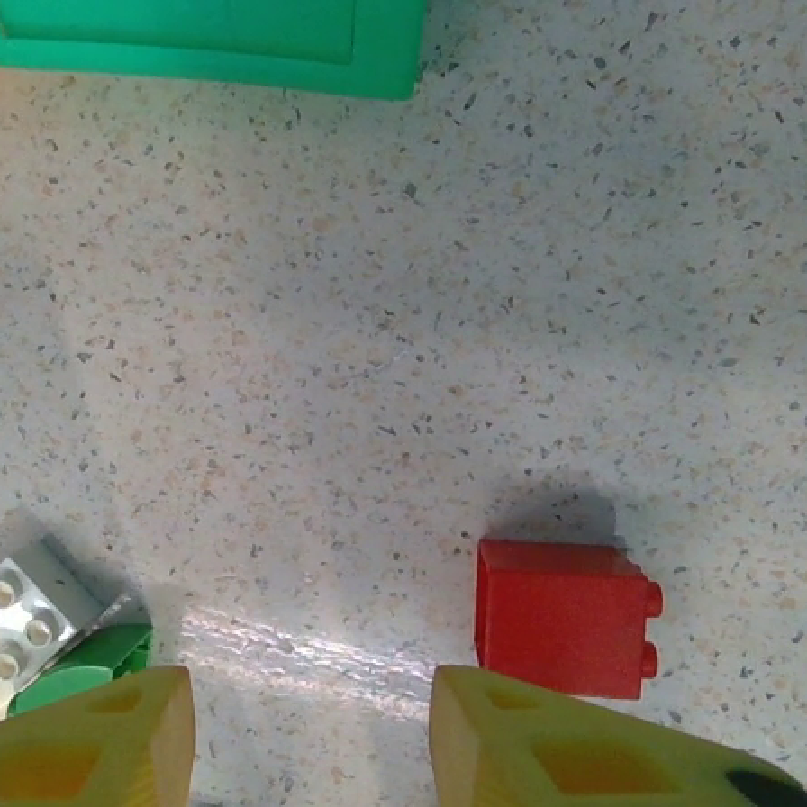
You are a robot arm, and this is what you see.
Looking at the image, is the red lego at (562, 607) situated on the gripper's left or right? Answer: right
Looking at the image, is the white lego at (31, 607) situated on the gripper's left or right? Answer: left
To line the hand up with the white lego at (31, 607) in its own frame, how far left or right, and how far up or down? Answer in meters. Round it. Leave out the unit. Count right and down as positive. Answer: -0.08, 0.07
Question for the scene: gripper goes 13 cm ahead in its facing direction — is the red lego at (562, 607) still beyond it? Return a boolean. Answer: false
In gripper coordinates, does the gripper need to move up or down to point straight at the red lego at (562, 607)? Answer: down
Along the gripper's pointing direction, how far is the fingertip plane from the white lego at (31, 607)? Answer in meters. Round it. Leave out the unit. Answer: 0.10
